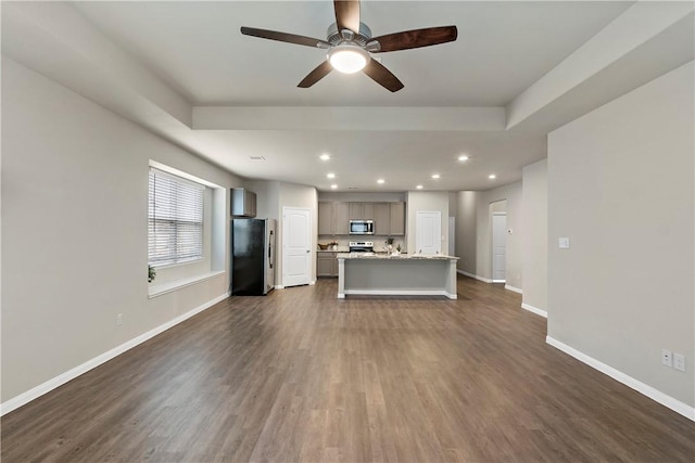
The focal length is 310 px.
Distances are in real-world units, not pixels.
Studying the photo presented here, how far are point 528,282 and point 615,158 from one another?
3.08 m

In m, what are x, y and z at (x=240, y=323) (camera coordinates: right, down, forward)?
(-1.57, 1.35, 4.50)

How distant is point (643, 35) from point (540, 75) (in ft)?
3.21

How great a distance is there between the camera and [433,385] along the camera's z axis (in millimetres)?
2695

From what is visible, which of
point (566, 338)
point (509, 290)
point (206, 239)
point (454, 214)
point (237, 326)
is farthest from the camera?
point (454, 214)

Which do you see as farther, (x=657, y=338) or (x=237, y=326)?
(x=237, y=326)

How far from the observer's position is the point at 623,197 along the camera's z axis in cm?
279

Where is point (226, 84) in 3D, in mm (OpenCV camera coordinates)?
(-1260, -1537, 3197)

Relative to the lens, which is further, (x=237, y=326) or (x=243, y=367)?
(x=237, y=326)

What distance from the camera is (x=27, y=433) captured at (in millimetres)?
1991

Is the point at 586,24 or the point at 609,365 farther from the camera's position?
the point at 609,365

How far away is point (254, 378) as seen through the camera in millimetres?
2771

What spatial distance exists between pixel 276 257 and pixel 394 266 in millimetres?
2852

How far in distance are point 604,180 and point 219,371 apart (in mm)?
4150

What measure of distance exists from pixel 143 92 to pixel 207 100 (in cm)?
81

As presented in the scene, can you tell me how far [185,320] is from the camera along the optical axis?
4.64 meters

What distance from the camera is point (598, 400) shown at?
2461 mm

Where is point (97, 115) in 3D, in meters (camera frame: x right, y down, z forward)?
(-2.45, -1.14, 3.01)

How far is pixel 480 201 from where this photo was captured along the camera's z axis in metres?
8.90

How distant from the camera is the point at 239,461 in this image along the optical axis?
5.76 feet

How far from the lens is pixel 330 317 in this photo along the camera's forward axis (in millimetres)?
4918

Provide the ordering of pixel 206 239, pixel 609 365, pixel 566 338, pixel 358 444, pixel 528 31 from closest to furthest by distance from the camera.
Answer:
1. pixel 358 444
2. pixel 528 31
3. pixel 609 365
4. pixel 566 338
5. pixel 206 239

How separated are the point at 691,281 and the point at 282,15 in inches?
140
